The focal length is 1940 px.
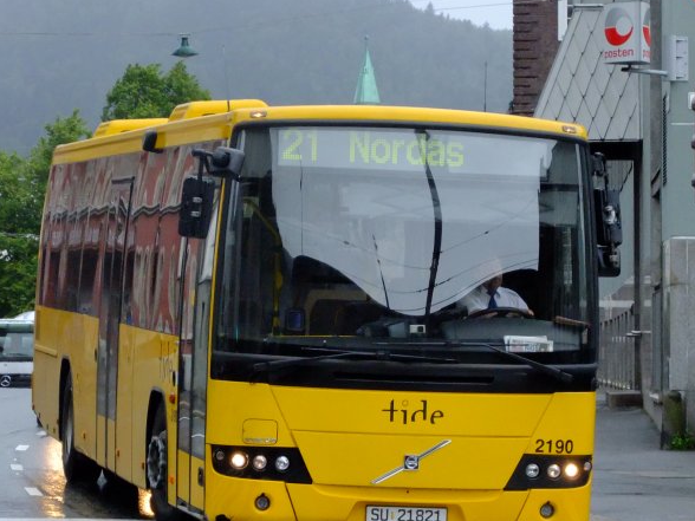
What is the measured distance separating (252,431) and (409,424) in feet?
3.16

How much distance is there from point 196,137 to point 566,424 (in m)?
3.18

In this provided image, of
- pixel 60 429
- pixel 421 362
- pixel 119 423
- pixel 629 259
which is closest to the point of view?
pixel 421 362

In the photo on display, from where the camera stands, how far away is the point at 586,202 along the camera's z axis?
1246cm

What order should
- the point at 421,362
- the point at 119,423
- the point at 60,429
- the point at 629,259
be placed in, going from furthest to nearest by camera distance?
the point at 629,259 → the point at 60,429 → the point at 119,423 → the point at 421,362

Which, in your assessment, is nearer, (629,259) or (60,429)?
(60,429)

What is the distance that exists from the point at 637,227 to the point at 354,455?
17899 millimetres

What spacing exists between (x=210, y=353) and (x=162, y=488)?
191 centimetres

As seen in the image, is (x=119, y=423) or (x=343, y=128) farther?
(x=119, y=423)

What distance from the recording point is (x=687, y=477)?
19280mm

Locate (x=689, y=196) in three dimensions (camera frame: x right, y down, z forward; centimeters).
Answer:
(397, -74, 2249)

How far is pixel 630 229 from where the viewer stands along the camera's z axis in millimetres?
35339

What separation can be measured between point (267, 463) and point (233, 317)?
92 cm

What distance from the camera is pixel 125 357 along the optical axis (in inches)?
590

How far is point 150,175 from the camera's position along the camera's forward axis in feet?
47.9

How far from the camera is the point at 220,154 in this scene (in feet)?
38.5

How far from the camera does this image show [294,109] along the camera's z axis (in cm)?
1227

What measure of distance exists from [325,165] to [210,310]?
114 centimetres

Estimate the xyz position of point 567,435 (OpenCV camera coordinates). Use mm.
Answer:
(1392, 1105, 12232)

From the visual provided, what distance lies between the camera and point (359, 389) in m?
11.8

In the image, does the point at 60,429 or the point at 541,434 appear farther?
the point at 60,429

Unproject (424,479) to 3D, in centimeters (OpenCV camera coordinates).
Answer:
(47, 134, 1187)

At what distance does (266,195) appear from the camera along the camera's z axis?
39.2 ft
